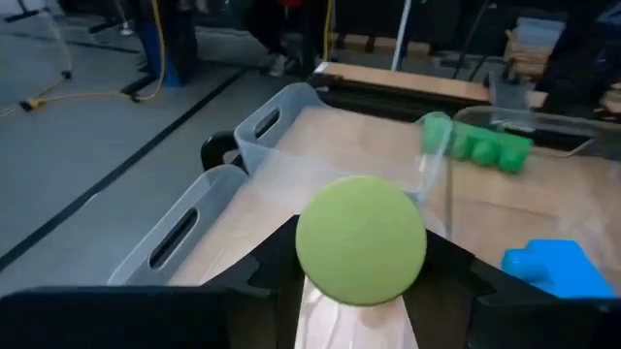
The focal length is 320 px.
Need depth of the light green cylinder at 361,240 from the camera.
70 mm

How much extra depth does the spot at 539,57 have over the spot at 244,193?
2048 mm

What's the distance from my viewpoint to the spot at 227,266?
293 mm

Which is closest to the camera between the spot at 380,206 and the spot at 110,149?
the spot at 380,206

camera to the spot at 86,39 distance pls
3330 mm

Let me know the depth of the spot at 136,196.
1551 mm

